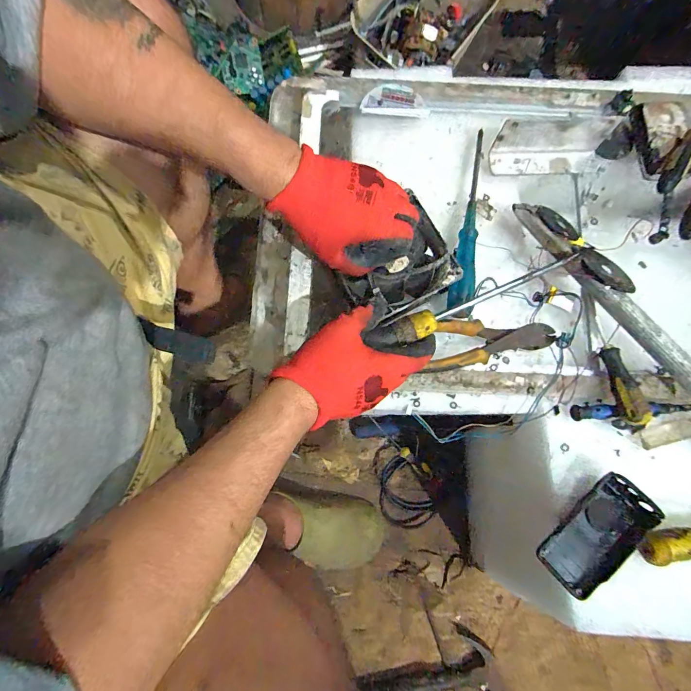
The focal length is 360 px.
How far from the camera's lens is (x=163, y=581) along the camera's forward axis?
0.21 m

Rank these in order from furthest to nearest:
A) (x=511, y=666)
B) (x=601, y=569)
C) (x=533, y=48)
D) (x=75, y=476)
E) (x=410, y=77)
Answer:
(x=533, y=48) > (x=511, y=666) > (x=410, y=77) > (x=601, y=569) > (x=75, y=476)

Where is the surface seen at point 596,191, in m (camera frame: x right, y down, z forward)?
(0.308, -0.189, 0.440)

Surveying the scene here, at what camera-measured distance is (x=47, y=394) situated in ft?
0.74

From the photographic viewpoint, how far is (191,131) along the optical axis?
0.28 meters

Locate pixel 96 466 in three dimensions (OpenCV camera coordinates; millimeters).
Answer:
(-177, 86, 255)

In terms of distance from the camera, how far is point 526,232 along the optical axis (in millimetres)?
427

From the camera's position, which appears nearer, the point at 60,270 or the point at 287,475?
the point at 60,270

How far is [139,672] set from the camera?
18.7 cm

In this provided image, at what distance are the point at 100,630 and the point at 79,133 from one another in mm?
369

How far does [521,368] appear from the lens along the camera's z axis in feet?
1.33

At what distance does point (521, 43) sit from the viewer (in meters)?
0.87

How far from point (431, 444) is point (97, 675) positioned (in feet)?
1.81

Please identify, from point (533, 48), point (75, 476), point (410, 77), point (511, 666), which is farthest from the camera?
point (533, 48)

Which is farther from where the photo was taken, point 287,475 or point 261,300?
point 287,475

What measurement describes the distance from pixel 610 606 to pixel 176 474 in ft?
1.38

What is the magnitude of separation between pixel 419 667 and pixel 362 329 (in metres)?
0.60

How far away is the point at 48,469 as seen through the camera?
0.738 feet

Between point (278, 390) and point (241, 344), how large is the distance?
1.521 ft

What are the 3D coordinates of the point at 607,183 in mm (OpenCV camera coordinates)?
(322, -199, 441)

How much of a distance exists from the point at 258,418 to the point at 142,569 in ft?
0.37

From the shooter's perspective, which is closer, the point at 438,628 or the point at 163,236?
the point at 163,236

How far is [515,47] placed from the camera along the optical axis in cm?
87.3
